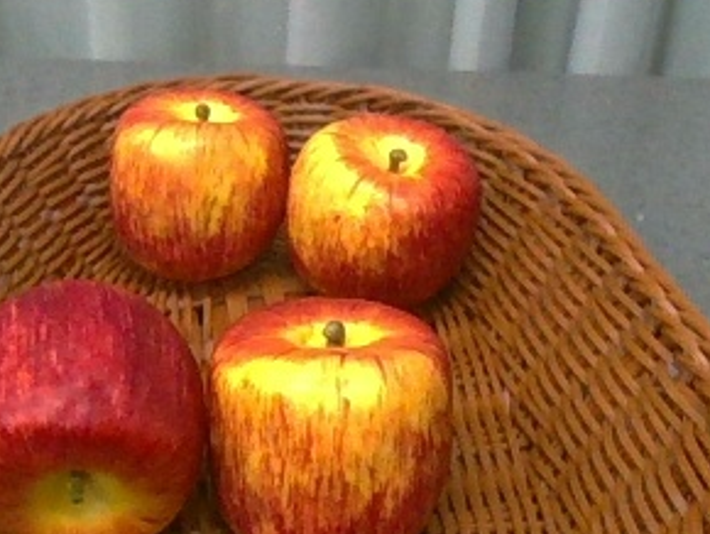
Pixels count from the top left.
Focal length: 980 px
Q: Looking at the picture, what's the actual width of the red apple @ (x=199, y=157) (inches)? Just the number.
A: 2.6
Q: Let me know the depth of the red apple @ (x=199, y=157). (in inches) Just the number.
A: 14.0
